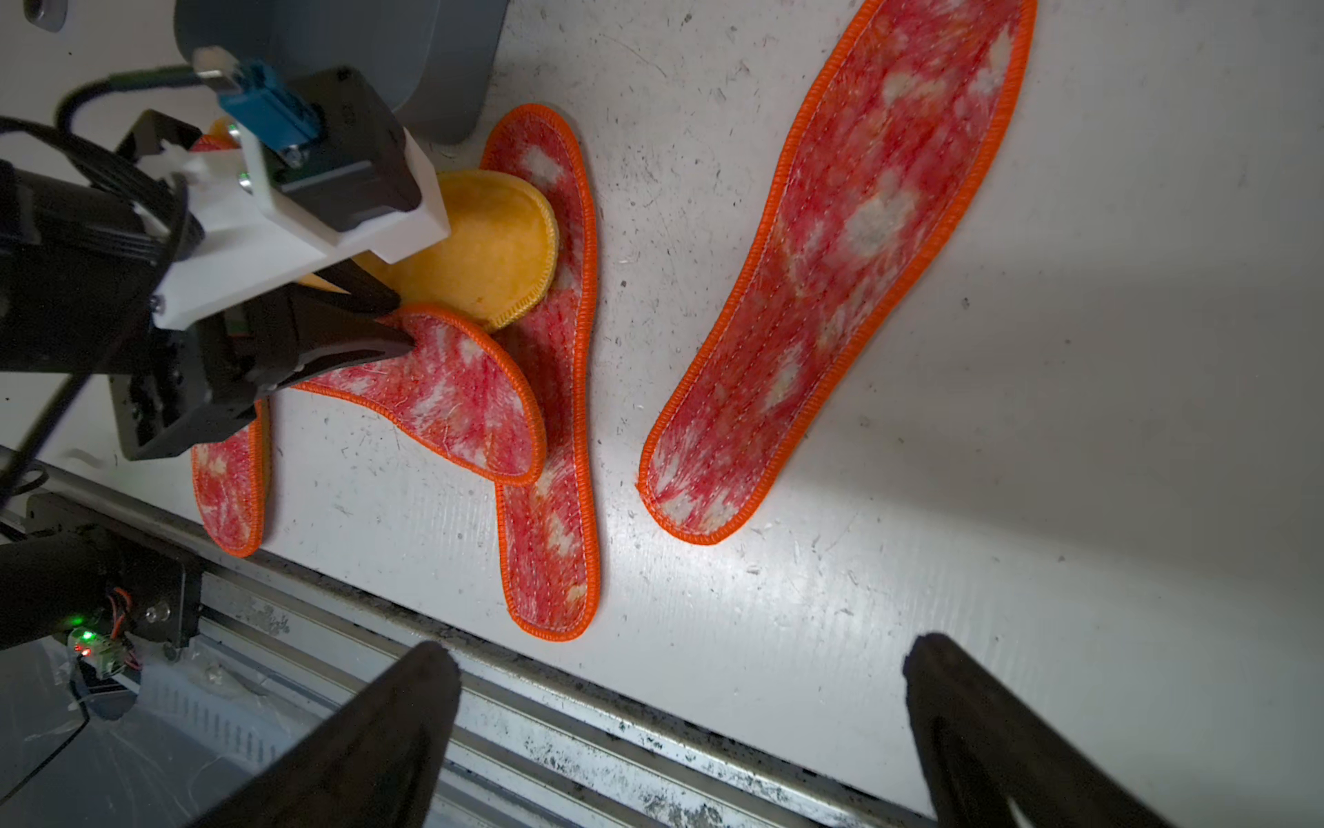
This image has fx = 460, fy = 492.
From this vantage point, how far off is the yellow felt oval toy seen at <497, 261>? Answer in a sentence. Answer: Measured from the camera, the yellow felt oval toy seen at <497, 261> is 222mm away.
